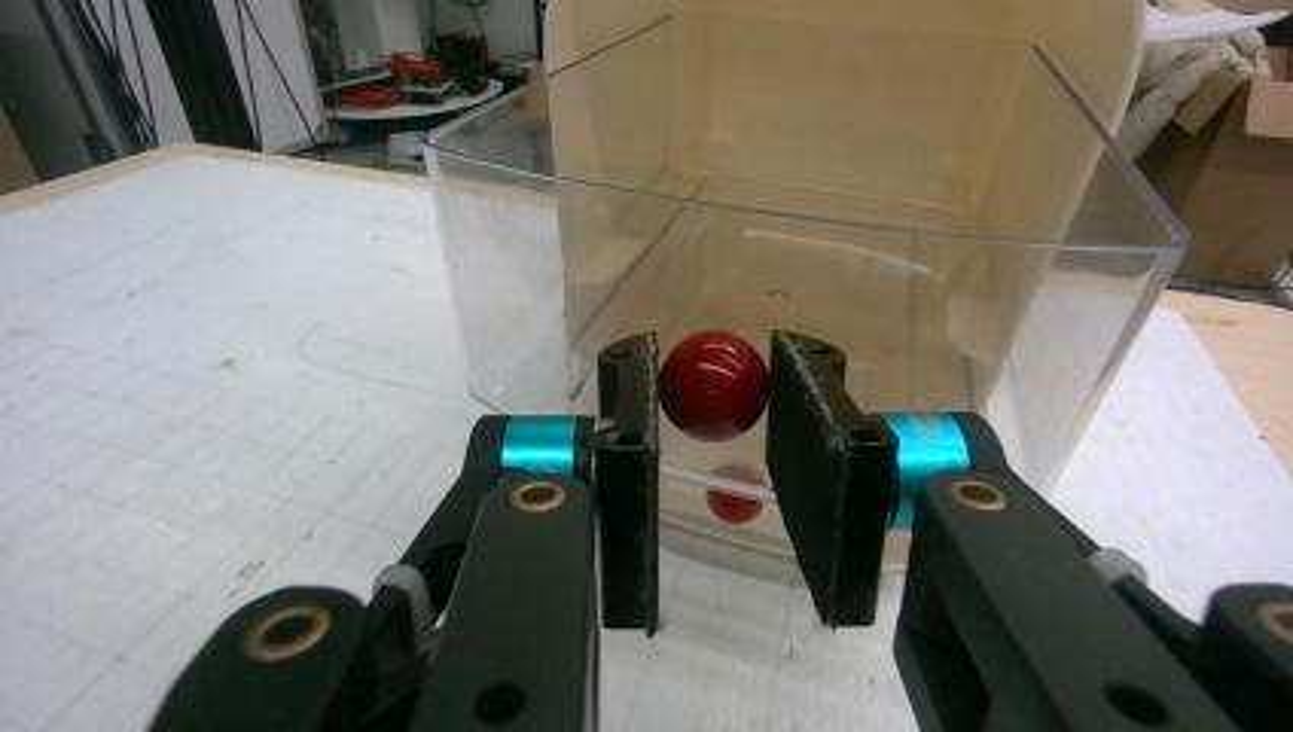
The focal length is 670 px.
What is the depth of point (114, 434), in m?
0.29
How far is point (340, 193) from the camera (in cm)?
52.9
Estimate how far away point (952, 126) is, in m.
0.27
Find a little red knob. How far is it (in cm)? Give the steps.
Position in the image: (712, 382)
Edge pixels: (713, 330), (713, 440)
Span in pixels = 440 - 330 = 110 px
True span ~ 1.9 cm
Depth = focal length * true span / span in pixels = 670 * 1.9 / 110 = 11.6 cm
